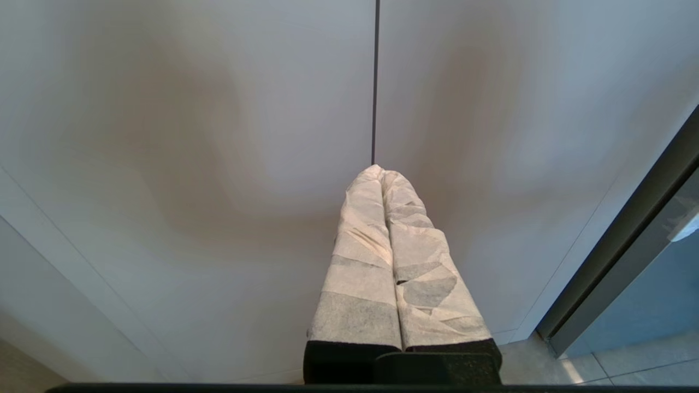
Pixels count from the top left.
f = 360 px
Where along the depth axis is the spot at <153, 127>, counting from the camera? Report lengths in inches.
16.5 inches
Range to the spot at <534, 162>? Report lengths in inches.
23.3 inches
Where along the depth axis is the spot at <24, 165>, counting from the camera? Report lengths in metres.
0.418 metres
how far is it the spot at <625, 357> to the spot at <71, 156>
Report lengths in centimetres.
150.1 centimetres
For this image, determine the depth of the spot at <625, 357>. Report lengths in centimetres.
111.9 centimetres
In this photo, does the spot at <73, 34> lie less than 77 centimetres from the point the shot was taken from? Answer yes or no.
Yes
